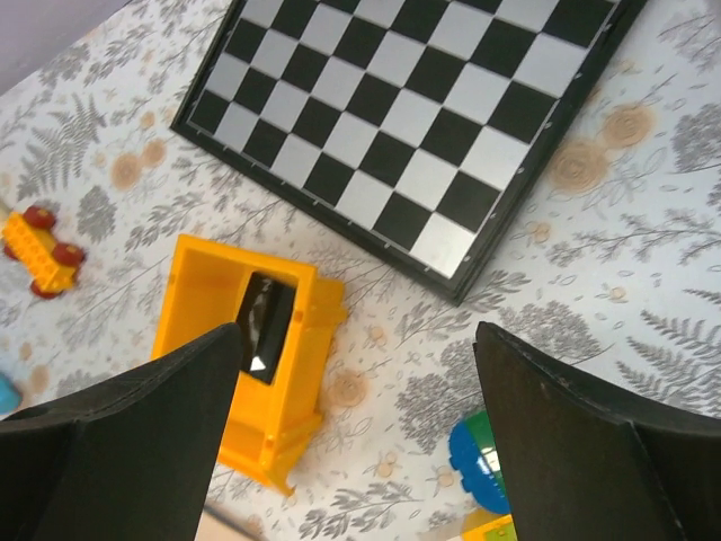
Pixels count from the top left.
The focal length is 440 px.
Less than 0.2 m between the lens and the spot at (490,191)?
Nope
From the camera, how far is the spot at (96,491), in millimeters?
Its depth is about 69 mm.
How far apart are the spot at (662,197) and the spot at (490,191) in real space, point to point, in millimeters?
They're about 112 mm apart.
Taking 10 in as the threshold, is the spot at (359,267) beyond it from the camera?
Yep
